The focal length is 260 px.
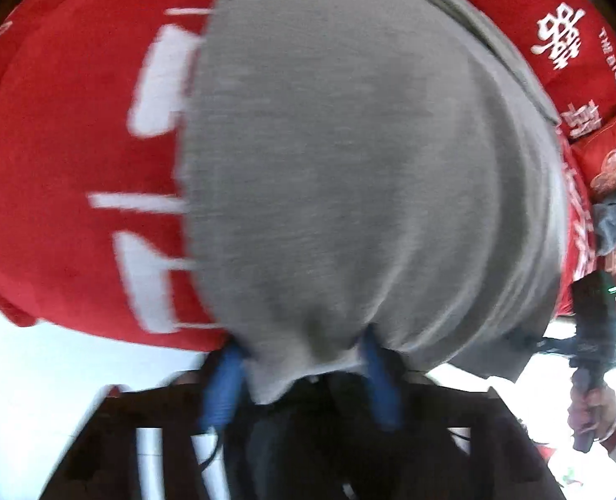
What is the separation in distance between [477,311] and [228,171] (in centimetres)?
14.4

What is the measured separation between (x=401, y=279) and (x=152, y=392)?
0.095 metres

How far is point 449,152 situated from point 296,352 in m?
0.094

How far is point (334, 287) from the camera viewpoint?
0.083 m

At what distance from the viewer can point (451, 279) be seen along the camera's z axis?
0.104 metres

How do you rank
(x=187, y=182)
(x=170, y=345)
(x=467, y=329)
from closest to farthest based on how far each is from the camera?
(x=187, y=182) < (x=170, y=345) < (x=467, y=329)

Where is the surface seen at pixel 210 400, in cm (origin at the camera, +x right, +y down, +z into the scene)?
(-2.9, 4.5, 6.3)

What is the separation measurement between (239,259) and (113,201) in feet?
0.151

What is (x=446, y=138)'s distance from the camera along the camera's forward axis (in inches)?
2.90

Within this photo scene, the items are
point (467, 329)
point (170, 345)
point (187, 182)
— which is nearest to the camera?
point (187, 182)

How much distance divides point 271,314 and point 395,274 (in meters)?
0.046

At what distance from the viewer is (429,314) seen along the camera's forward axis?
109 millimetres

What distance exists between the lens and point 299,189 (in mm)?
67

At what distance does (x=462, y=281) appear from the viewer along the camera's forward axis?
4.22 inches

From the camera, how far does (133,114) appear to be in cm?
5.4

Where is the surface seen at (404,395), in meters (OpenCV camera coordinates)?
(0.029, 0.043, 0.064)

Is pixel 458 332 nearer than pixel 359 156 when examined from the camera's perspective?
No

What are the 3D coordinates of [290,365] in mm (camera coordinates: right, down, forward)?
(-7, 46, 95)

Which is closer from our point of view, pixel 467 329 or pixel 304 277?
pixel 304 277

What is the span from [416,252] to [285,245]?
5.0 centimetres

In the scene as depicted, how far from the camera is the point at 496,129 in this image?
0.079 m

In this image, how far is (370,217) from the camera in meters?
0.076

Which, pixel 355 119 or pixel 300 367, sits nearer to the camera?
pixel 355 119
